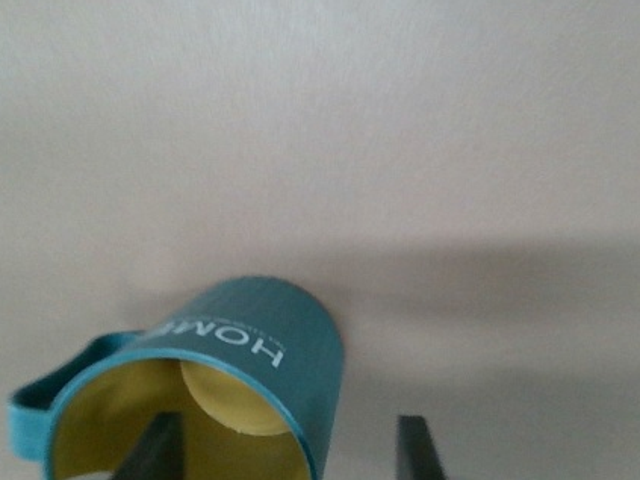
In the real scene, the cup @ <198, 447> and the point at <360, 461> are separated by 0.073 m, point to point.
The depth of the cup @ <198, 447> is 0.236 m.
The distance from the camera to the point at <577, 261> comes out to 0.232 m.
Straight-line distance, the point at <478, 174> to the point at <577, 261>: 0.053 m.
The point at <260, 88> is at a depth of 0.239 m.
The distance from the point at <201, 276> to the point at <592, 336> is 0.166 m.
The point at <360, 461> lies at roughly 0.262 m from the camera.
